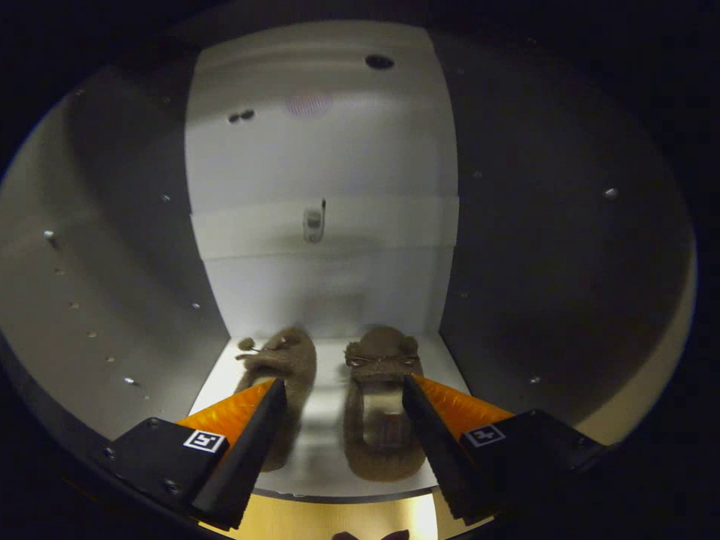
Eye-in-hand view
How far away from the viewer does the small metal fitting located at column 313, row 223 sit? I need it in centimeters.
28.0 cm

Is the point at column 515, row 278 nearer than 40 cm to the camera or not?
yes

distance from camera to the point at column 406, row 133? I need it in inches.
9.4 in

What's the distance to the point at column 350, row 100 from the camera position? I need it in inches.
8.7 in

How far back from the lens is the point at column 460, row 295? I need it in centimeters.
29.3 cm

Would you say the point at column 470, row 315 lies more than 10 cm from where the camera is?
yes

